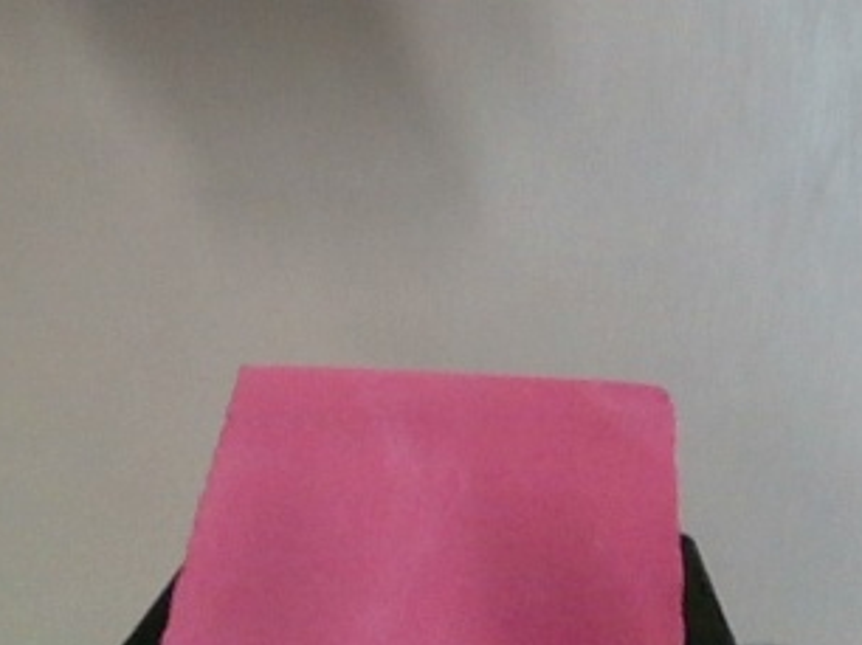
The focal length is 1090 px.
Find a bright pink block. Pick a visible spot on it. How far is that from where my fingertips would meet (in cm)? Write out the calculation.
Where the fingertips would meet: at (444, 578), depth ≈ 16.4 cm
Bright pink block: at (426, 640), depth ≈ 11.4 cm
Forward = object depth − fingertip depth = 11.4 − 16.4 = -5.0 cm
Right of the fingertips ≈ 0.1 cm
Down from the fingertips ≈ -1.2 cm
Distance = √(forward² + right² + down²) = √((-5.0)² + 0.1² + (-1.2)²) = 5.1 cm
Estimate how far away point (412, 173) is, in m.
0.301
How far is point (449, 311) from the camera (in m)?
0.317
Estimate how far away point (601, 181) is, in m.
0.300
